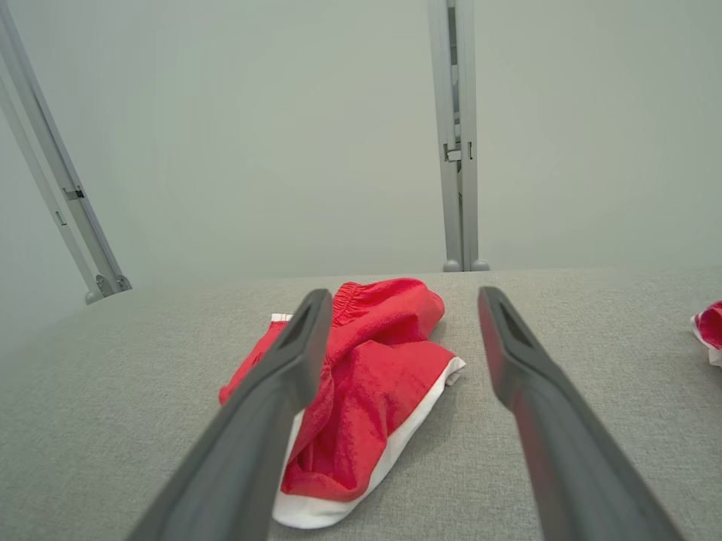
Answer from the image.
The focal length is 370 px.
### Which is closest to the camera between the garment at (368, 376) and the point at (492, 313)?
The point at (492, 313)

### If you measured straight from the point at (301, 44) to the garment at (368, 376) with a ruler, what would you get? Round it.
0.74 m

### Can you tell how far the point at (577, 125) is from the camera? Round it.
0.66 m

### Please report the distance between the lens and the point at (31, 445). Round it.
0.34 m

